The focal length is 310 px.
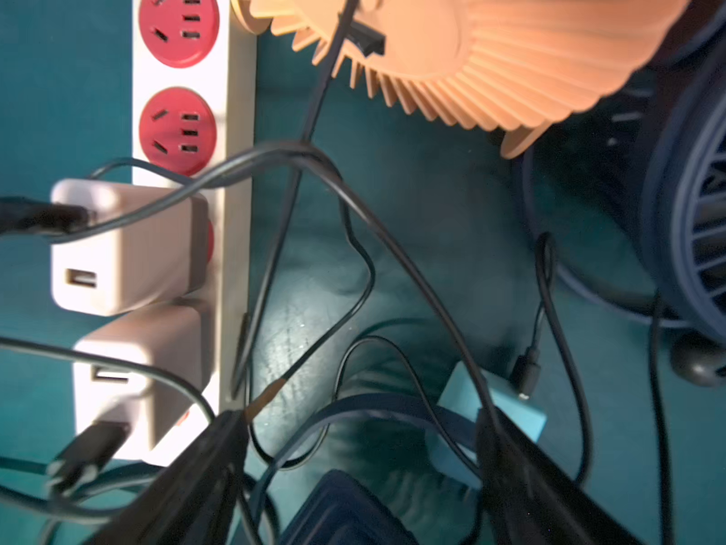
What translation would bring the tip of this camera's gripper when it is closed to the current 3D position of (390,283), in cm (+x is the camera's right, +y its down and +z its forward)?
(1.4, -4.4, 7.1)

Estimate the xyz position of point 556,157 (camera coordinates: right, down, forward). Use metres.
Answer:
(0.097, -0.054, 0.157)

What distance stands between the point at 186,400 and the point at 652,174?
6.73 inches

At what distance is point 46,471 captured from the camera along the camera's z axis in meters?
0.184

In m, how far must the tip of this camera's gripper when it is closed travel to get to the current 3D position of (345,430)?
0.093

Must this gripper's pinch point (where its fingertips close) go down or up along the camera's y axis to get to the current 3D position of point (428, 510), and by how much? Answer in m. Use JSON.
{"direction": "down", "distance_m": 0.080}

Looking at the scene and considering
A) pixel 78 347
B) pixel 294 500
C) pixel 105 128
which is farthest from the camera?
pixel 294 500

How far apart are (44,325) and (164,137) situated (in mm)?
143

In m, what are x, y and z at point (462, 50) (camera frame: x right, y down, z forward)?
(0.030, -0.064, 0.094)

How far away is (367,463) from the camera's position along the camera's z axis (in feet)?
0.597

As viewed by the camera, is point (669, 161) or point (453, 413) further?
point (453, 413)

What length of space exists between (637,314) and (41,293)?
334 millimetres

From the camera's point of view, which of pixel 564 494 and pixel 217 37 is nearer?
pixel 564 494

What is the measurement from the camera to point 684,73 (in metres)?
0.076

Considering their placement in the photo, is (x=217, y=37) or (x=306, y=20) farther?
(x=217, y=37)

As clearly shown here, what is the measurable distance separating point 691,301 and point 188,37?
0.672 ft

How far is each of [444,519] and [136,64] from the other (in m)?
0.272

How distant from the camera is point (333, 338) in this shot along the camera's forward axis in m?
0.172

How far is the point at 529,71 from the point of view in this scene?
0.088 m

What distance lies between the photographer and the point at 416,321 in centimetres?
16.9

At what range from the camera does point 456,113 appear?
0.115 metres

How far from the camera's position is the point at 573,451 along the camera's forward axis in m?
0.175

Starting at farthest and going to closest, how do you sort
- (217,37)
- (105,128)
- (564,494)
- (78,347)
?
(105,128) > (217,37) > (78,347) > (564,494)

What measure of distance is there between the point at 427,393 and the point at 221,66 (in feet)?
0.602

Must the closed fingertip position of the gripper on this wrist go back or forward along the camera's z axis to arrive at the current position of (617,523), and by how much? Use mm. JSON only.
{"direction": "back", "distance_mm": 30}

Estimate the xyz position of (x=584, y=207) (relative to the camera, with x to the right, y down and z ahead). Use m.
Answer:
(0.111, -0.031, 0.159)

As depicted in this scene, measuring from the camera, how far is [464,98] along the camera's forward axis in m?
0.107
